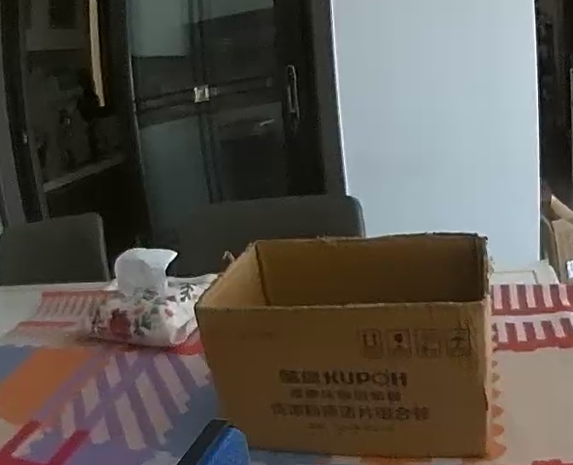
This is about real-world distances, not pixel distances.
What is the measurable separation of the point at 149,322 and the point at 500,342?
45.0cm

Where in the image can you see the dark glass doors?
(207, 28)

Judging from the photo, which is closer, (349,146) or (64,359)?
(64,359)

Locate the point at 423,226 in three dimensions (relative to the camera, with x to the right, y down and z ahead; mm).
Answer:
(424, -21, 1594)

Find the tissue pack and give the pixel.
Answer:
[143,313]

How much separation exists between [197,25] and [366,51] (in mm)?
638

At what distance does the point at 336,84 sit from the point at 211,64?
0.49m

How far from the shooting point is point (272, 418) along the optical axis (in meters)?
0.43

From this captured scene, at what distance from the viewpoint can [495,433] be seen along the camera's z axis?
0.41m

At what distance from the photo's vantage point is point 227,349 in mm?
421

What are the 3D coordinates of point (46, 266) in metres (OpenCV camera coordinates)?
(-0.595, 0.067, 1.187)

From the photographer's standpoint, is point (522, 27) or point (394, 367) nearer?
point (394, 367)

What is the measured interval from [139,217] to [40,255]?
836 mm

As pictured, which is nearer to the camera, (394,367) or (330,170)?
(394,367)

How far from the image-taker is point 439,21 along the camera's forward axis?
1.40 meters

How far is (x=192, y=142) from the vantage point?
1.88 meters

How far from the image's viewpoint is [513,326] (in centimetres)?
58.4

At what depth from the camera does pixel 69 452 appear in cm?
49.7

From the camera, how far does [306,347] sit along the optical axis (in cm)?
39.5
